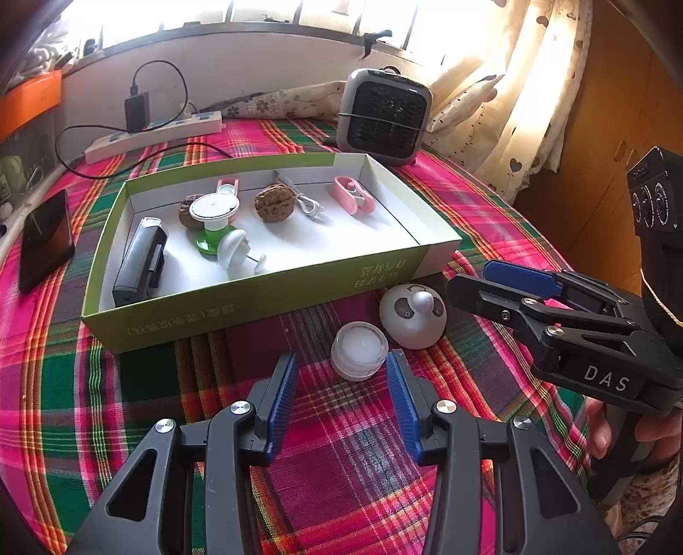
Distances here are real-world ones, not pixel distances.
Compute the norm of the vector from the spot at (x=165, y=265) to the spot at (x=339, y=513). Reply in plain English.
Just about 17.6 centimetres.

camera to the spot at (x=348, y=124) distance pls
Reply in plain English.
Looks like 29.1 centimetres.

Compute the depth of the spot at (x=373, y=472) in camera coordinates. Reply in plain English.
Roughly 10.0 centimetres from the viewpoint.

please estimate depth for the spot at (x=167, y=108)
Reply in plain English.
Close to 33.9 centimetres.

